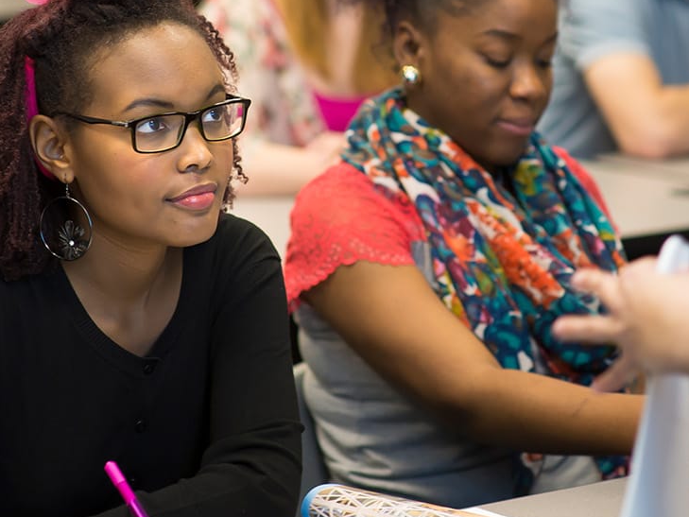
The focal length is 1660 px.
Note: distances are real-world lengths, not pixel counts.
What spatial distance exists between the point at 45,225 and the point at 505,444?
0.58m

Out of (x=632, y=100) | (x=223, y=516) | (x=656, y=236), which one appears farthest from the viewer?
(x=632, y=100)

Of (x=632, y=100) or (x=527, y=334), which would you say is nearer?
(x=527, y=334)

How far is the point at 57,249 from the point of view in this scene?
5.35ft

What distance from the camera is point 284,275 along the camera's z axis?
77.4 inches

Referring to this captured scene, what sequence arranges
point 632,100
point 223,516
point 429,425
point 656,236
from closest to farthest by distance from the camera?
point 223,516, point 429,425, point 656,236, point 632,100

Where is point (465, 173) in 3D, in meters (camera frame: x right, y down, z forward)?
(0.15, -0.11, 2.05)

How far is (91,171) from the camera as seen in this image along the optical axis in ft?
5.32

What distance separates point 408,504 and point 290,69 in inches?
69.7

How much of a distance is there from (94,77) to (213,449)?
380 millimetres

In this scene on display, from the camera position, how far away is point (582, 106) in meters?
3.62

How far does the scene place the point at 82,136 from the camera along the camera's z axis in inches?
63.6

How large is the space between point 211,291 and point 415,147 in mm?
428

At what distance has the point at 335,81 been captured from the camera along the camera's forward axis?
10.8 ft

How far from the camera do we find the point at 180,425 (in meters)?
1.68

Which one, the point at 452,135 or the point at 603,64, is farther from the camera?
the point at 603,64

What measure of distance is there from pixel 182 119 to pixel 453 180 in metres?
0.52

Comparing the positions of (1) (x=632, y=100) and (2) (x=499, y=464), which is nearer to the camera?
(2) (x=499, y=464)

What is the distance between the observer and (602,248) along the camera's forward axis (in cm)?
214

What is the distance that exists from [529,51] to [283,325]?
0.55 m

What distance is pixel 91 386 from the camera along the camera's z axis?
63.7 inches

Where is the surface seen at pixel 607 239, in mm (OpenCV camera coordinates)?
(344, -24, 2163)

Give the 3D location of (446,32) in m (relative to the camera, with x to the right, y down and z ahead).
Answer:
(0.13, -0.28, 2.07)
